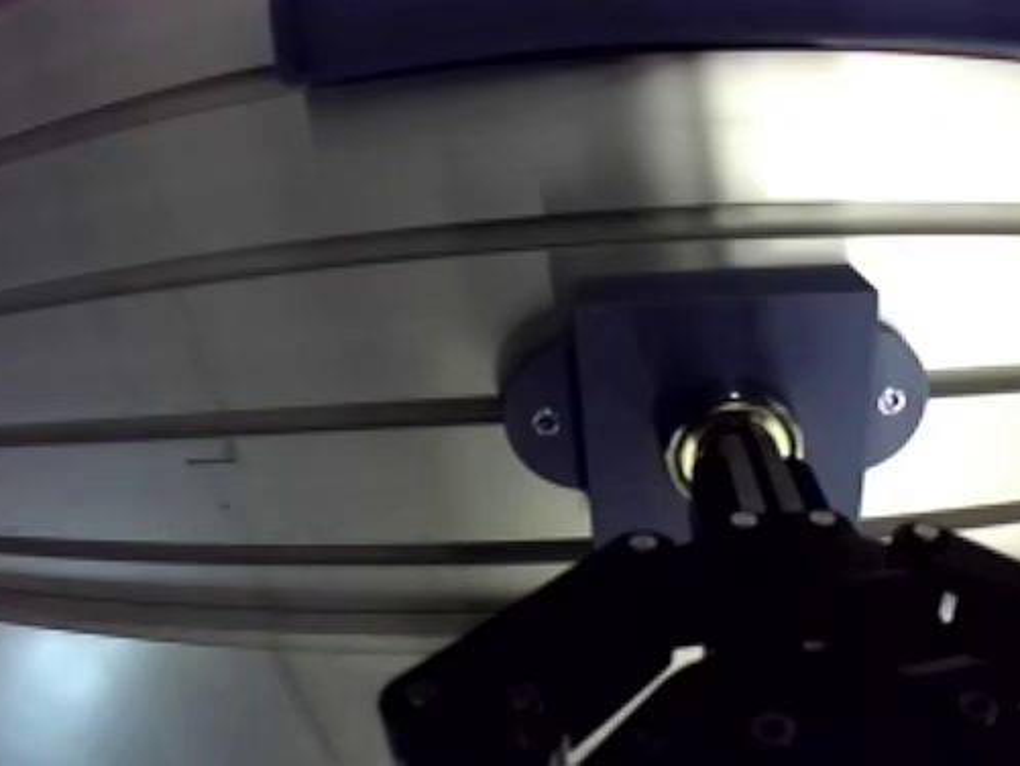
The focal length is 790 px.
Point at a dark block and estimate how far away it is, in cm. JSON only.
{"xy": [636, 357], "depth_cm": 18.9}
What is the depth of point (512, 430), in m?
0.213
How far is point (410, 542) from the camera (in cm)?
24.6
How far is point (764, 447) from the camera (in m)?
0.167
